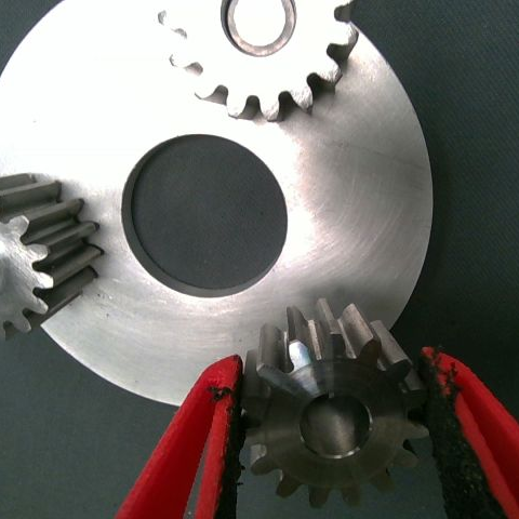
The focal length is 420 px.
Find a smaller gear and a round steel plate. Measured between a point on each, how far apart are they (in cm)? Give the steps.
Smaller gear: at (17, 253), depth ≈ 10.2 cm
Round steel plate: at (90, 96), depth ≈ 11.6 cm
Offset across the image ≈ 4.6 cm
Depth offset = 11.6 - 10.2 = 1.4 cm
Distance = √(offset across the image² + depth offset²) = √(4.6² + 1.4²) = 4.8 cm
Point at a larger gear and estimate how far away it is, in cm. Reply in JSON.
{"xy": [273, 65], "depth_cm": 9.0}
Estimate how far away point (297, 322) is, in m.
0.096
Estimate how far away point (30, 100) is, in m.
0.117
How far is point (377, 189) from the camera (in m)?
0.124
